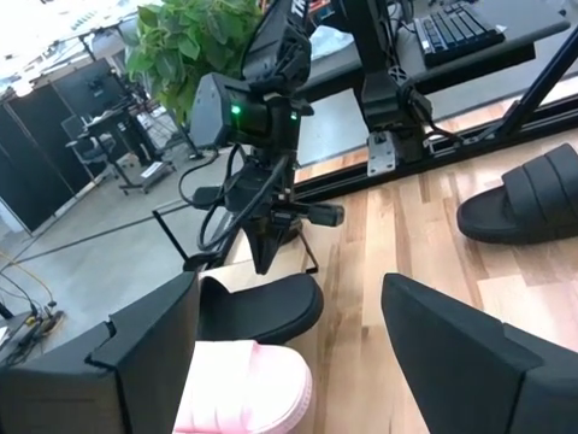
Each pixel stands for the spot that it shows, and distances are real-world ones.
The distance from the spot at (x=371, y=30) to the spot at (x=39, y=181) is 491 cm.
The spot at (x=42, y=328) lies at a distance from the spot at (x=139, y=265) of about 79 cm.
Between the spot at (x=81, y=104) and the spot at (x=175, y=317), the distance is 520 cm.
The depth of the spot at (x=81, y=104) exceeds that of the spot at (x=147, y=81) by 393 cm.
